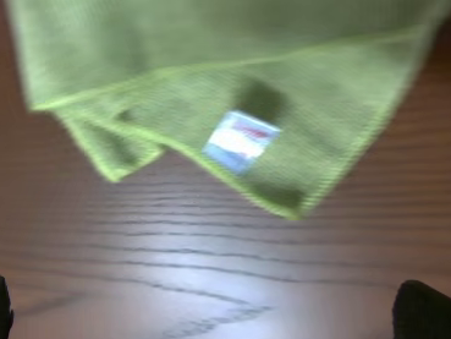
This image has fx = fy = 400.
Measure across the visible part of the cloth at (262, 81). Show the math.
Actual size ≈ 15.8 cm
Edges: (23, 81), (411, 81)
Apparent size = 411 − 23 = 388 px
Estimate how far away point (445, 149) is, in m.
0.166
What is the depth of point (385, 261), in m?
0.182
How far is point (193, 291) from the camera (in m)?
0.212
